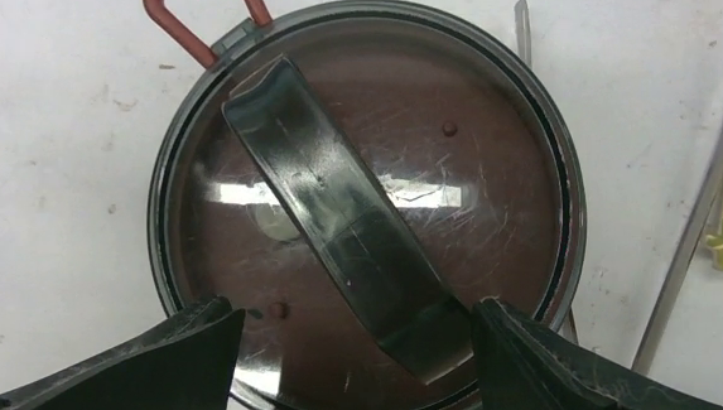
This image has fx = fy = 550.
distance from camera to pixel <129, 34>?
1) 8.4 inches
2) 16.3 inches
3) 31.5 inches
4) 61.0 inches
2

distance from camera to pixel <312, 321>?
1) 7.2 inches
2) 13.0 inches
1

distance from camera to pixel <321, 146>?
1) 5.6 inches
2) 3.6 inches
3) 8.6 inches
1

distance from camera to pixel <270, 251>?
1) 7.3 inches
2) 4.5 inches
1

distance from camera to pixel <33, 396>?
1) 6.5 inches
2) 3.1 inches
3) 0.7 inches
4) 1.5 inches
2

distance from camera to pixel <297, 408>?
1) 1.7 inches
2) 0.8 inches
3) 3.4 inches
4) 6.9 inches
4

